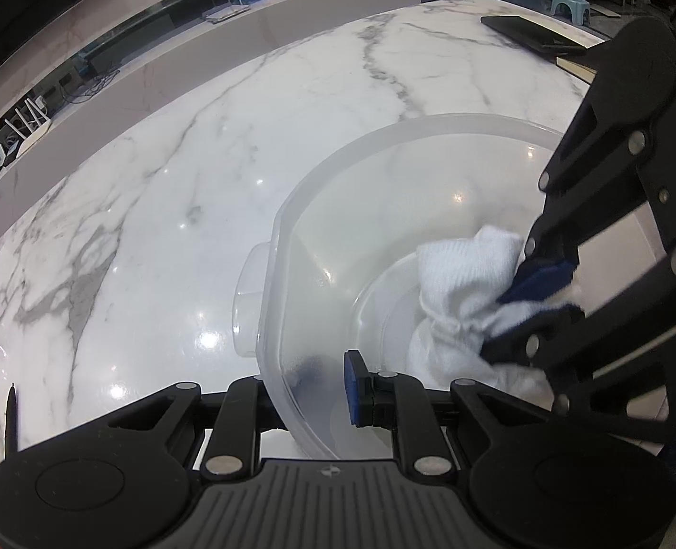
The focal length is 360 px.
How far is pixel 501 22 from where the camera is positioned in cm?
31.7

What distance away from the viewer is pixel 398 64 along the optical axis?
295mm

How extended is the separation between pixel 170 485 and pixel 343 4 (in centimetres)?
139.8

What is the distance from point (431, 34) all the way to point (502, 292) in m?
0.365

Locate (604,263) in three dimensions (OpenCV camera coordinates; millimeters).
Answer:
(138, -6, 146)

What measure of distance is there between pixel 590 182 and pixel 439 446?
8.4 cm

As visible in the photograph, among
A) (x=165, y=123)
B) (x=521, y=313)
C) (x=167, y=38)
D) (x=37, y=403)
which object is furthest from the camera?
(x=167, y=38)

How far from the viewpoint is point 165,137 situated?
0.310 meters

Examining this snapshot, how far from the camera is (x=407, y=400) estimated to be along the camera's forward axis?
0.283 feet

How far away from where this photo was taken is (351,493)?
0.155 feet

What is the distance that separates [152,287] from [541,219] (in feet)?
0.685

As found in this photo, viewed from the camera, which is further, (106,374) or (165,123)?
(165,123)

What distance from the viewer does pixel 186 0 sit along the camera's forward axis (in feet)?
3.092

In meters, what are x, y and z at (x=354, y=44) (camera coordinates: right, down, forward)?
(0.021, -0.263, 0.345)

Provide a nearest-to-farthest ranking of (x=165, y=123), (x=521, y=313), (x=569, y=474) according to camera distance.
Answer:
(x=569, y=474), (x=521, y=313), (x=165, y=123)

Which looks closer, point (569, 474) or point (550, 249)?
point (569, 474)

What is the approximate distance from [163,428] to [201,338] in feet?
0.365

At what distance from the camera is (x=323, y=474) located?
0.170 feet

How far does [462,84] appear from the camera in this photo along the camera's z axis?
259 millimetres

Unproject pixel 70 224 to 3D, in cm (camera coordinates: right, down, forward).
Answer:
(-26.1, -5.0, 27.1)

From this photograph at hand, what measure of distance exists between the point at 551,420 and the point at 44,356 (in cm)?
29.3

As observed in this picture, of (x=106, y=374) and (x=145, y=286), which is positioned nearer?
(x=106, y=374)

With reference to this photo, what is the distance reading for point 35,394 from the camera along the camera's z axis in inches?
6.77
